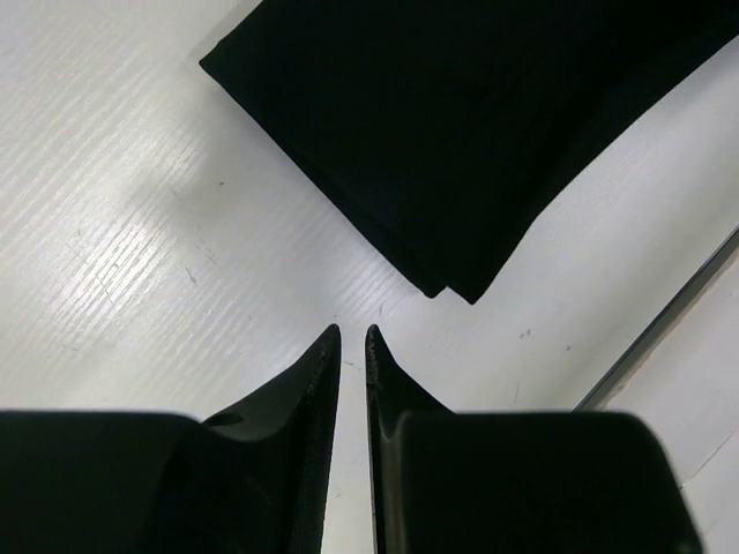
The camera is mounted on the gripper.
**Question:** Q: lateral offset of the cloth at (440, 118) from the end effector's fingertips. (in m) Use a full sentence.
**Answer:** The lateral move that lines the hand up with the cloth at (440, 118) is 0.042 m to the right.

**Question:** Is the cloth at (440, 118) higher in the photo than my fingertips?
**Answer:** Yes.

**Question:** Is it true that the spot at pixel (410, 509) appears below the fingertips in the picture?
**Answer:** Yes.

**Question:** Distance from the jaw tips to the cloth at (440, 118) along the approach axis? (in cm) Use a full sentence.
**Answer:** Depth-wise, along the approach, the cloth at (440, 118) lies in front of the fingers by 13.5 cm.

